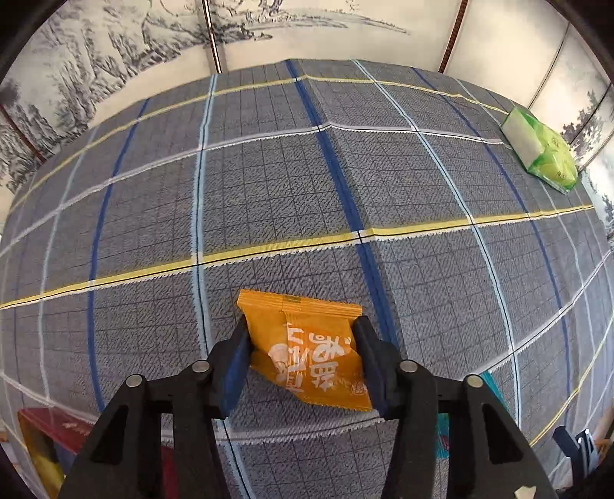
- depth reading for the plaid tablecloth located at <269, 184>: 16 cm
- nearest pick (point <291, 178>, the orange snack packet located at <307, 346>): The orange snack packet located at <307, 346>
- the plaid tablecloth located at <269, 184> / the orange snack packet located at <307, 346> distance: 12 cm
